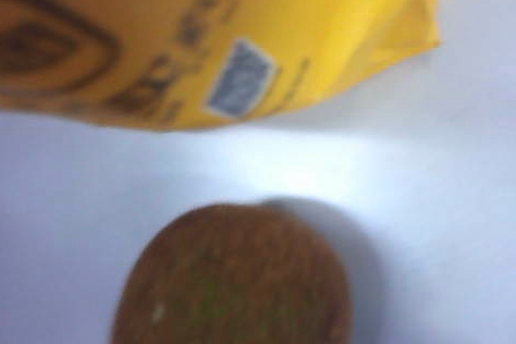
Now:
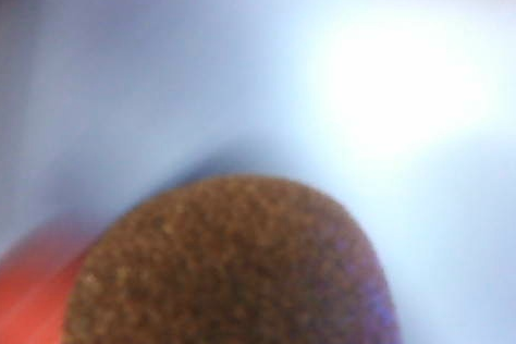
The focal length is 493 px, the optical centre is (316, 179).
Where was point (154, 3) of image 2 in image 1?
out of view
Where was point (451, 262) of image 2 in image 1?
out of view
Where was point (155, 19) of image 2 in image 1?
out of view
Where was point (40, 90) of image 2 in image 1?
out of view
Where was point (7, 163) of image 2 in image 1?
out of view
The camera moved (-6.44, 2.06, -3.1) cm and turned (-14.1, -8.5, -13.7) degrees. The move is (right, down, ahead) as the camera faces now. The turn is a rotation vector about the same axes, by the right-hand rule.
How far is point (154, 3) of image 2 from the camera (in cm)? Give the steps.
Match in image 1: out of view, so can't triangulate
Depth by eye ≈ 23.9 cm
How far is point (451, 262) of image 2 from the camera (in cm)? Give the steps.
Match in image 1: out of view, so can't triangulate
Depth by eye ≈ 21.0 cm
